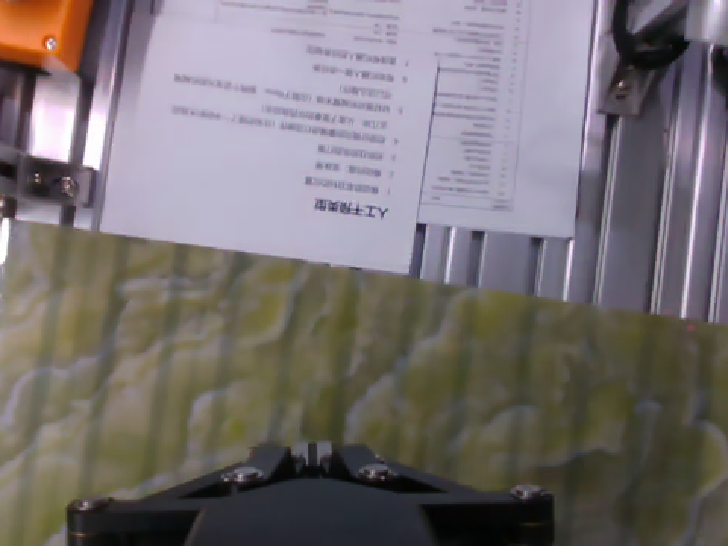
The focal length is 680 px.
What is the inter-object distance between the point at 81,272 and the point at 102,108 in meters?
0.112

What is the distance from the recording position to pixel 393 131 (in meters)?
0.467

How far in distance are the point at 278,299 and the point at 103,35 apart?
0.709 feet

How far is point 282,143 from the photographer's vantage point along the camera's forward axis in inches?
18.21

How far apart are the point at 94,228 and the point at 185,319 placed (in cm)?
8.7

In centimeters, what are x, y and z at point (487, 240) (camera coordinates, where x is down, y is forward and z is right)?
(-2.2, 46.9, 8.3)

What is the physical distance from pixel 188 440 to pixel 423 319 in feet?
0.582

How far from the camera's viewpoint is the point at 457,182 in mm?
468

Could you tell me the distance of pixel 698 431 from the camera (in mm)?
472

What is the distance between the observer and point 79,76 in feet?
1.489

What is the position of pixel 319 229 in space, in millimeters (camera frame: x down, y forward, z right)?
(-29, 462, -30)

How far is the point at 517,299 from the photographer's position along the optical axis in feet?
1.537

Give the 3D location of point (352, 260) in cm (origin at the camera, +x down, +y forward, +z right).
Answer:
(-0.9, 46.3, -0.8)

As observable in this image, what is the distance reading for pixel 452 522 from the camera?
11.9cm

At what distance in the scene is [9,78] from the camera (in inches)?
17.93

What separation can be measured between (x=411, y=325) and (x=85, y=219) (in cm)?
23.2

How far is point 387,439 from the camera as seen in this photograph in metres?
0.461

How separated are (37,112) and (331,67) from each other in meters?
0.203
